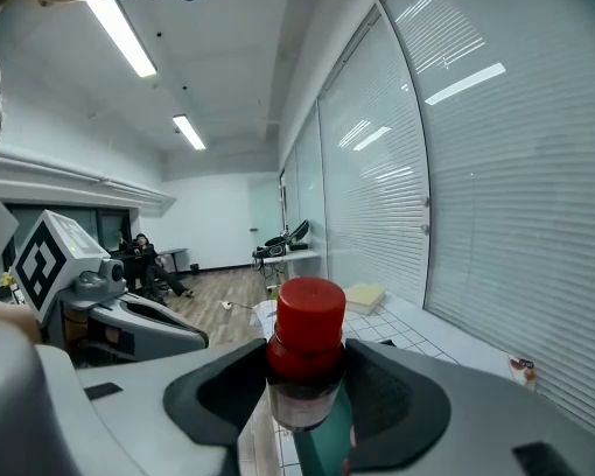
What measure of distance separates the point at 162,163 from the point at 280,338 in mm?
5557

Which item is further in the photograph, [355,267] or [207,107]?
[207,107]

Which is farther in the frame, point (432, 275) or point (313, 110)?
point (313, 110)

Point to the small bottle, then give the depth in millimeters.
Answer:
(307, 349), 67 millimeters

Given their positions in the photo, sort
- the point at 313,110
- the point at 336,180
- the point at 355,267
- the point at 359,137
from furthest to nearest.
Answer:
the point at 313,110 → the point at 336,180 → the point at 355,267 → the point at 359,137

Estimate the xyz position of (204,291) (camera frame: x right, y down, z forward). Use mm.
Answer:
(-1822, 1005, 3147)

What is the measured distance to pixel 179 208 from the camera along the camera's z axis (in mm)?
4079

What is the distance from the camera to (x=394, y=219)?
778 millimetres

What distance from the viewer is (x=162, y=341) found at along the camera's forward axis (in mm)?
108

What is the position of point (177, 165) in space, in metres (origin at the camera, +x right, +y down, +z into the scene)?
(-3.089, -1.934, 4.015)

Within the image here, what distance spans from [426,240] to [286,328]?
2.395 feet

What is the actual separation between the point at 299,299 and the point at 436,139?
2.556 feet

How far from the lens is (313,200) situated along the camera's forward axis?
6.542ft

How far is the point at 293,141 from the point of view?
264.4 centimetres

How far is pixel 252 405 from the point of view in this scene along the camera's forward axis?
0.067m

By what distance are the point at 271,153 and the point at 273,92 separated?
1837 mm

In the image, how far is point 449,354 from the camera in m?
0.323

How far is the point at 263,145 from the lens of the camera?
4.422 m
